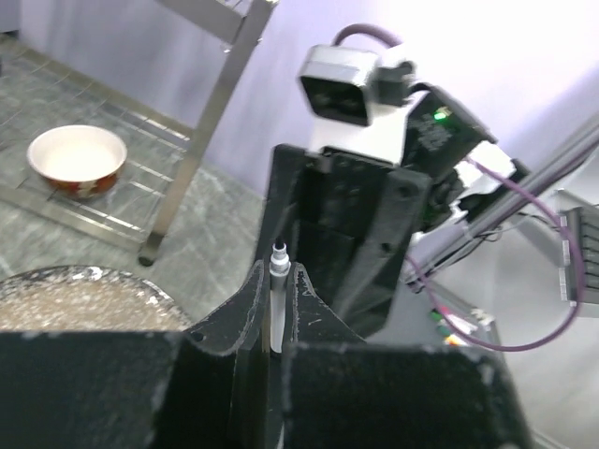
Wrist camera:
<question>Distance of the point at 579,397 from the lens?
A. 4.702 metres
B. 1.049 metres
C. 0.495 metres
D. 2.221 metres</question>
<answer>B</answer>
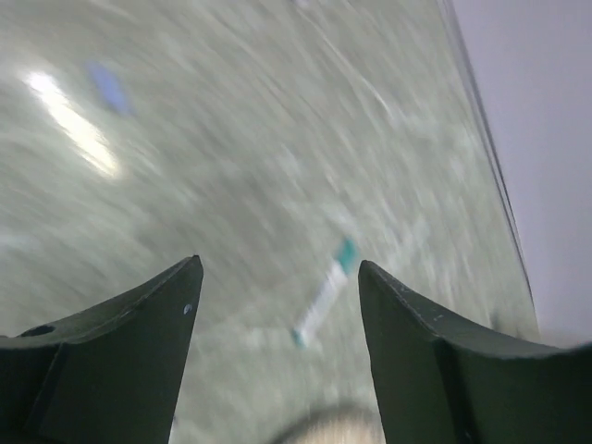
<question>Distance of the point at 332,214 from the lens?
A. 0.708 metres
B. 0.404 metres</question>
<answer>B</answer>
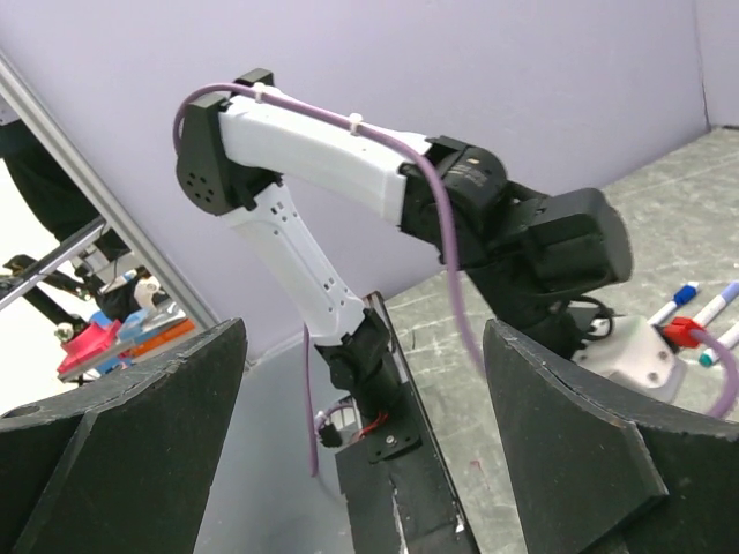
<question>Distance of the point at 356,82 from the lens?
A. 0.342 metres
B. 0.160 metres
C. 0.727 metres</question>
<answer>C</answer>
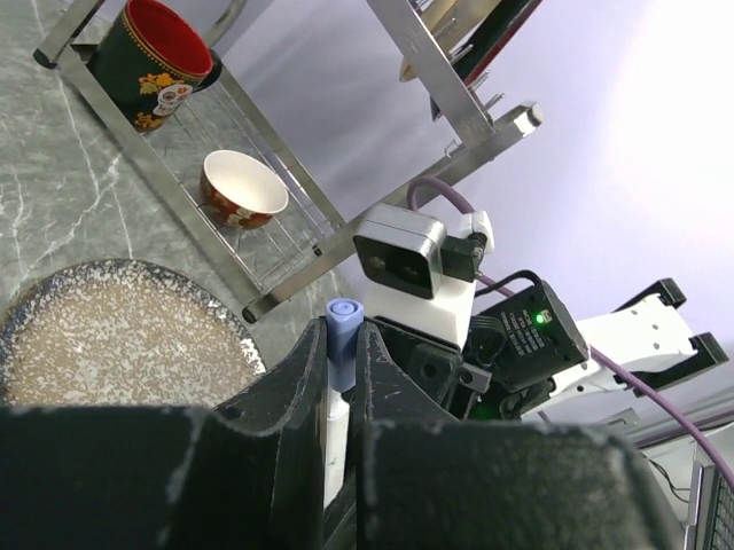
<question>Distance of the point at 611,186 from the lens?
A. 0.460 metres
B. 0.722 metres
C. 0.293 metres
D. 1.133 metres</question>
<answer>B</answer>
